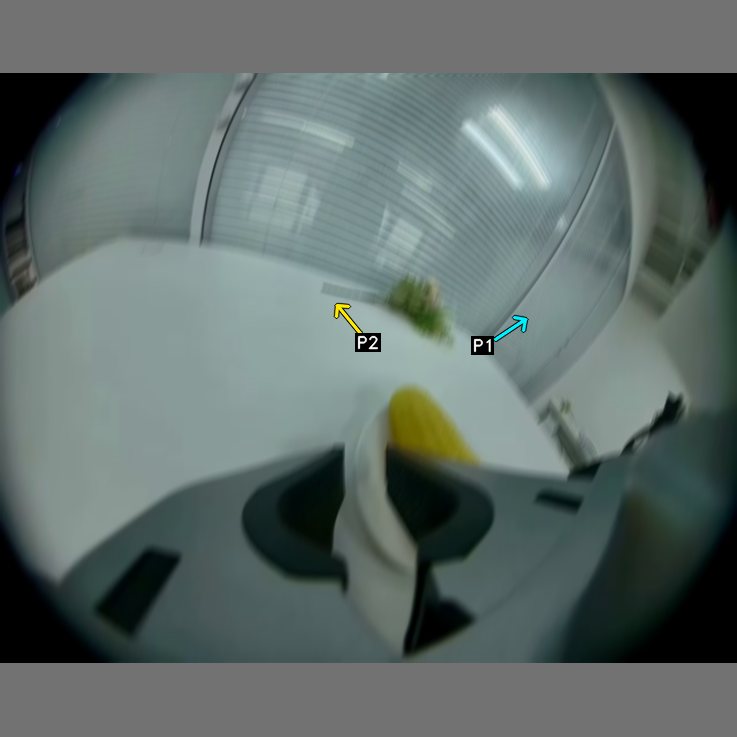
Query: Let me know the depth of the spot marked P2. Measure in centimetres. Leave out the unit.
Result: 28.8
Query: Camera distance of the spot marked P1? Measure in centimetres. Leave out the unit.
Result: 67.0
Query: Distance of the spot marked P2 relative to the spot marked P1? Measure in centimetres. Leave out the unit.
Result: 91.6
